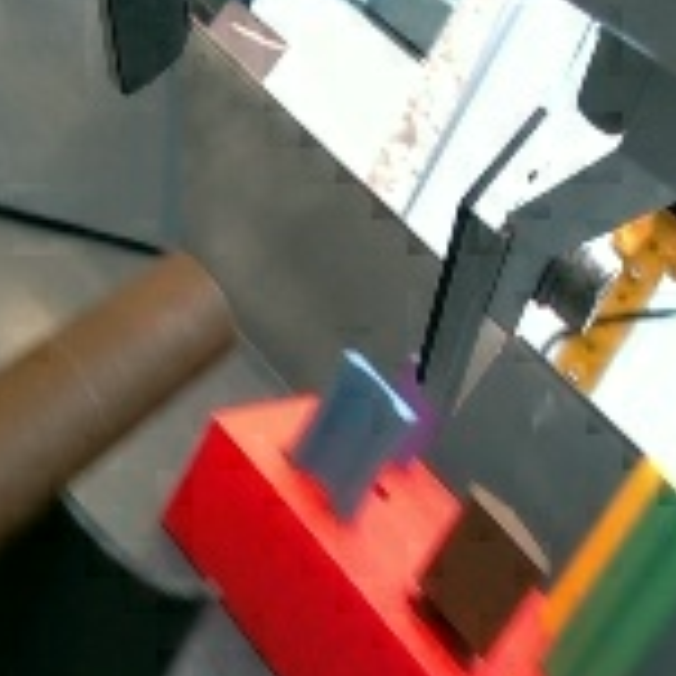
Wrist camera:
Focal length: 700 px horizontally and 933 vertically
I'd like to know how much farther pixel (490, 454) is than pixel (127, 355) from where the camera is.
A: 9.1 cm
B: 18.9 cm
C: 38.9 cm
C: 38.9 cm
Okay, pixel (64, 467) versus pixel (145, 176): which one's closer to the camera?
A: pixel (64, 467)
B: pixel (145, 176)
A: pixel (64, 467)
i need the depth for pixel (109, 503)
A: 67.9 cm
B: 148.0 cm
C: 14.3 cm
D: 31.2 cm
D: 31.2 cm
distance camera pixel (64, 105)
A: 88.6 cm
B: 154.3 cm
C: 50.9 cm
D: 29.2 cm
C: 50.9 cm
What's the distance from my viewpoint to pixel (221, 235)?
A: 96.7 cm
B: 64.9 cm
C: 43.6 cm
B: 64.9 cm
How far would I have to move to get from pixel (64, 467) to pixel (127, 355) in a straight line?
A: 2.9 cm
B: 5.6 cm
A: 2.9 cm
